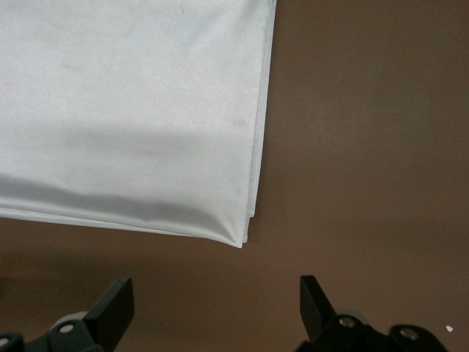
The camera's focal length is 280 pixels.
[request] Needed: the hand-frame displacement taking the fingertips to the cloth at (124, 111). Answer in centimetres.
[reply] left 13.5 / up 12.2 / forward 22.7
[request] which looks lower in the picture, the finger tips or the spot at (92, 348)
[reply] the spot at (92, 348)
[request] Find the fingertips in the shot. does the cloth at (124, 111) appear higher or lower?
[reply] higher
